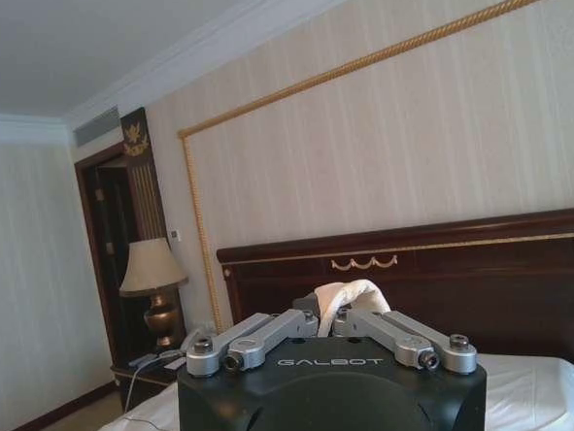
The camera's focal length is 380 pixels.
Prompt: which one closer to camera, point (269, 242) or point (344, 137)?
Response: Out of point (269, 242) and point (344, 137), closest to the camera is point (344, 137).

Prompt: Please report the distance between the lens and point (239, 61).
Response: The camera depth at point (239, 61) is 2.21 m.

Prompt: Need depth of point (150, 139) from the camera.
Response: The distance between the lens and point (150, 139) is 2.78 m.

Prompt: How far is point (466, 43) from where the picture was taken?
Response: From where the picture was taken, point (466, 43) is about 1.51 m away.

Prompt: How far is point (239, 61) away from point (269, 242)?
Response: Point (239, 61) and point (269, 242) are 1.05 m apart.

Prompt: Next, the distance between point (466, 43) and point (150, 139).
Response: The distance of point (466, 43) from point (150, 139) is about 2.13 m.

